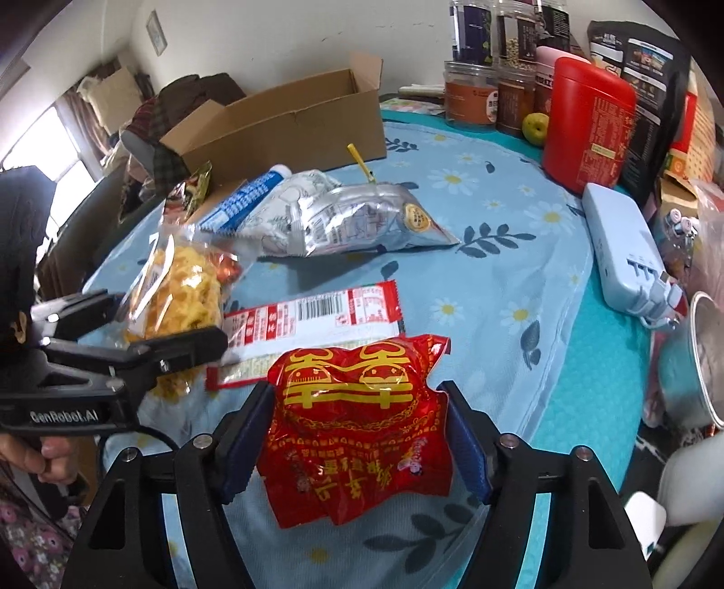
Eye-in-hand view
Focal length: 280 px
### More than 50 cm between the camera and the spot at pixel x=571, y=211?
No.

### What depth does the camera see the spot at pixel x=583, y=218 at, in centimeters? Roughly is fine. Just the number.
19

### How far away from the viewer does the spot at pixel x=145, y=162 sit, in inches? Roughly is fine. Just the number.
24

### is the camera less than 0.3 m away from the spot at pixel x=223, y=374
Yes.

